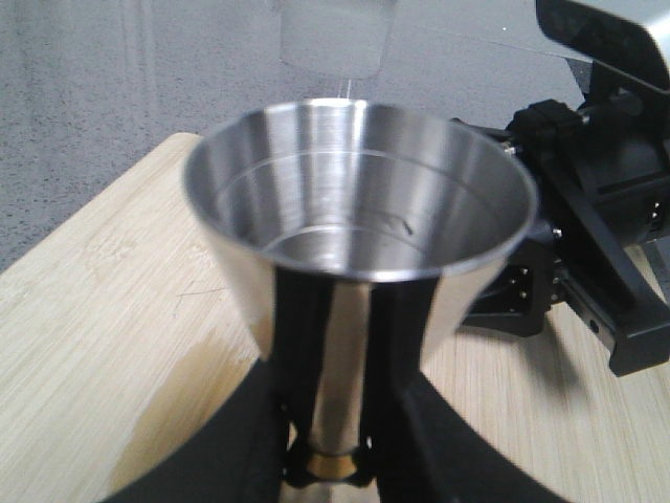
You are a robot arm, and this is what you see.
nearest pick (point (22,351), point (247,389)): point (247,389)
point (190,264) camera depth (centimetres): 22.0
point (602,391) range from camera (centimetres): 19.8
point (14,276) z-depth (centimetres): 19.9
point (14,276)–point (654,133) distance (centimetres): 25.4
